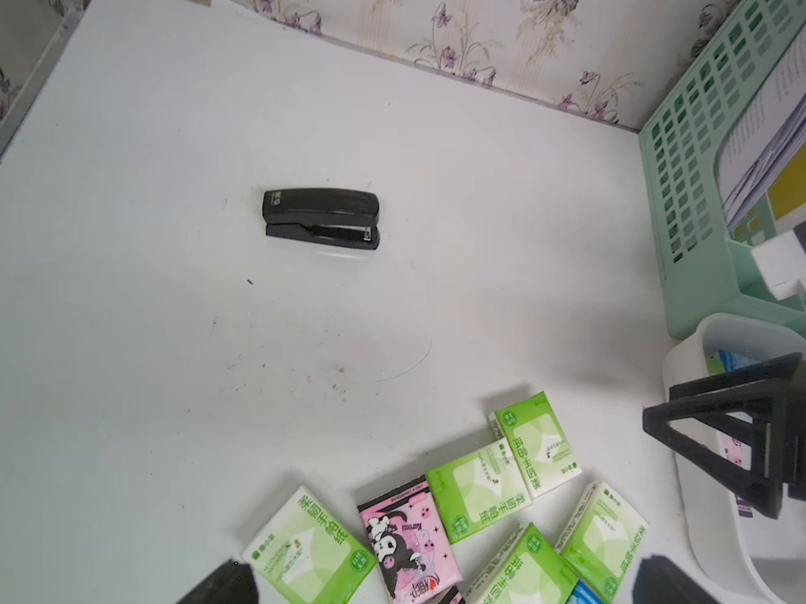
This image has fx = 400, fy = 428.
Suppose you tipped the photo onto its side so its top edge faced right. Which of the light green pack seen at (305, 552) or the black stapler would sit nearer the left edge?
The light green pack.
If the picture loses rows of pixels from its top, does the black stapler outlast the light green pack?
No.
